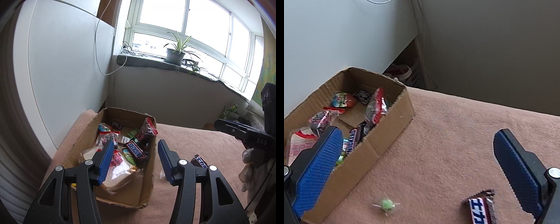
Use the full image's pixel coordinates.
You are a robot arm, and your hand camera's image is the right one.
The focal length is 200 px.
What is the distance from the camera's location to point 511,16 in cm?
57.2

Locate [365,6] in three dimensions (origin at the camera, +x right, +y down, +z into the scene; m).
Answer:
(-0.166, -0.306, 0.525)

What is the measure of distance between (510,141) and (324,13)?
19.36 inches

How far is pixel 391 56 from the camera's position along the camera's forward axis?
2.319 ft

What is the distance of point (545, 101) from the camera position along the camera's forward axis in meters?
0.75

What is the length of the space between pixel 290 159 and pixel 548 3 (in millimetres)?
752

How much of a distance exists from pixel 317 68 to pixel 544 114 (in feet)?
1.63

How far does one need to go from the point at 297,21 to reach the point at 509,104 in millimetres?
853

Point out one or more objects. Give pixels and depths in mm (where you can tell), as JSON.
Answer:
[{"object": "hanging cable", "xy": [378, 3]}, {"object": "pink cloth-covered bench", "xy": [481, 129], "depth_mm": 303}, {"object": "box", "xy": [379, 139], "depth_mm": 283}, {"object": "small green wrapped candy", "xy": [386, 204], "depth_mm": 244}]

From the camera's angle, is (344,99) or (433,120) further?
(344,99)

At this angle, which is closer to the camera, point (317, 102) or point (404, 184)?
point (404, 184)

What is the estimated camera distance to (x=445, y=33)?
2.469ft

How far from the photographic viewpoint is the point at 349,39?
51.2cm

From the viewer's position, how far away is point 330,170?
96 millimetres

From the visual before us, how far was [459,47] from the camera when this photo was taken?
76.8 cm

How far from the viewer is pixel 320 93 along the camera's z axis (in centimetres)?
35.8

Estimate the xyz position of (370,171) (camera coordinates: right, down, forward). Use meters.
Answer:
(-0.075, 0.092, 0.291)
